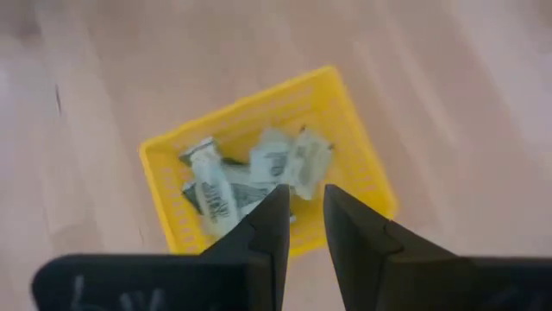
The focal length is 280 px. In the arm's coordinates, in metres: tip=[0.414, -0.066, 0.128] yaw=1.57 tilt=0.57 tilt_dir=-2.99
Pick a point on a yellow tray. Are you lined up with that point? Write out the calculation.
Yellow tray: pixel (307, 102)
Going straight down, the gripper lands at: (302, 207)
Error right in the picture ≈ 0.006 m
Error up in the picture ≈ 0.084 m
Picture right, in the arm's axes = (cos(yaw), sin(yaw)) = (cos(1.57), sin(1.57)) = (0.001, 1.000)
Picture up, in the arm's axes = (-sin(yaw), cos(yaw)) = (-1.000, 0.001)
Move = error right × picture right + error up × picture up = 0.006 × (0.001, 1.000) + 0.084 × (-1.000, 0.001) = (-0.084, 0.006) m
Goal = tip + move = (0.414, -0.066) + (-0.084, 0.006) = (0.330, -0.060) m
Length of the move = √((-0.084)² + 0.006²) = 0.084 m
Lined up (within 0.02 m)? 0.084 ≥ 0.02, so no
